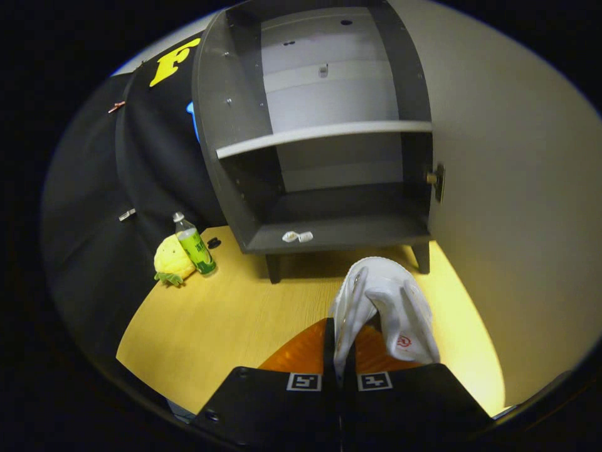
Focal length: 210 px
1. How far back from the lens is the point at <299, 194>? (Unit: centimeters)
56.8 cm
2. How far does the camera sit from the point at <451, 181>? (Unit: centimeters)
19.6 cm
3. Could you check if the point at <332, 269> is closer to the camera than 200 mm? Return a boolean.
False
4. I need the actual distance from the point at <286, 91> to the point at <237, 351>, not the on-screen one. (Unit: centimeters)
67.8 cm
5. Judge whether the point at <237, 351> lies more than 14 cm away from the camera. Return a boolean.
True
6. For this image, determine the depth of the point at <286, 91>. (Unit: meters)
0.444 m
